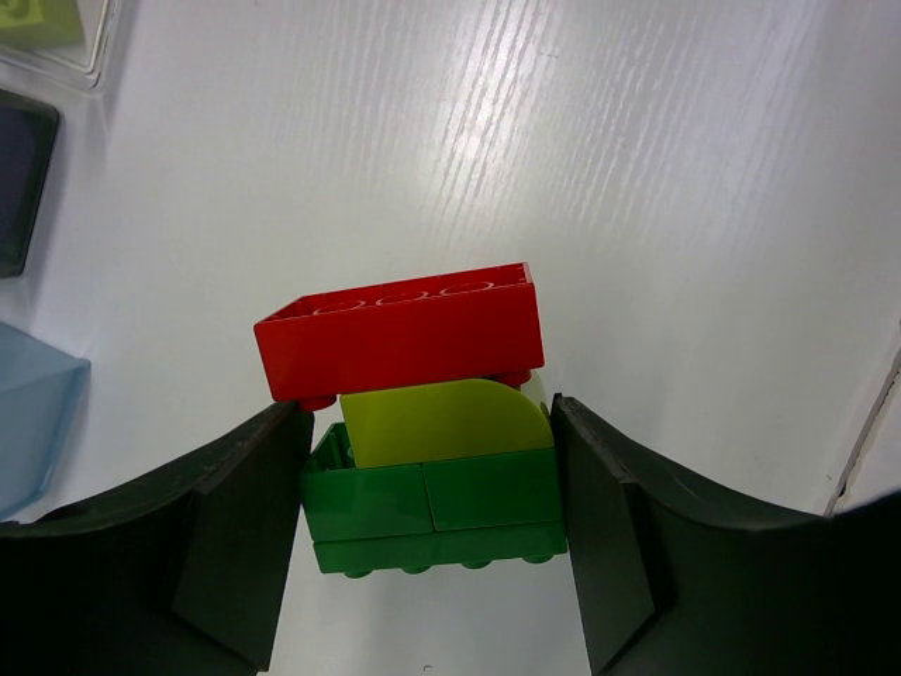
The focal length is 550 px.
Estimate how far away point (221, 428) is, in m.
0.234
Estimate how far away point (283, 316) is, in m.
0.127
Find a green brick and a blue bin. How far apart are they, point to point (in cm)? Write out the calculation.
Green brick: pixel (352, 503), depth ≈ 12.9 cm
Blue bin: pixel (42, 380), depth ≈ 21.3 cm
Offset across the image ≈ 13.9 cm
Depth offset = 21.3 - 12.9 = 8.4 cm
Total distance = √(offset across the image² + depth offset²) = √(13.9² + 8.4²) = 16.2 cm
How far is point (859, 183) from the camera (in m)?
0.194
